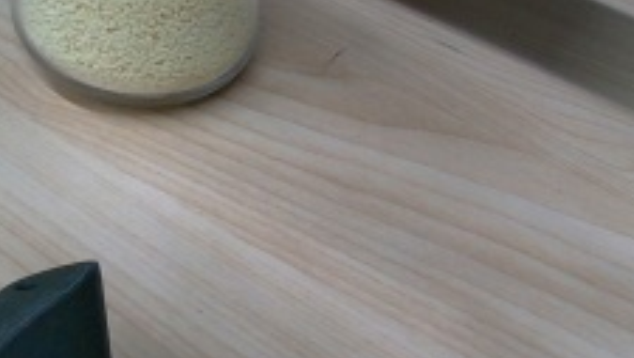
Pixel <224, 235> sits 9.5 centimetres from the camera.
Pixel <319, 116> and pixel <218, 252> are 3.8 centimetres apart.
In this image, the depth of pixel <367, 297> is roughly 9.0 centimetres.
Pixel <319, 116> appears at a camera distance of 11.9 centimetres.
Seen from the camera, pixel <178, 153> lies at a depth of 10.6 centimetres.
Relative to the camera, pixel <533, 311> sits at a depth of 9.3 centimetres.
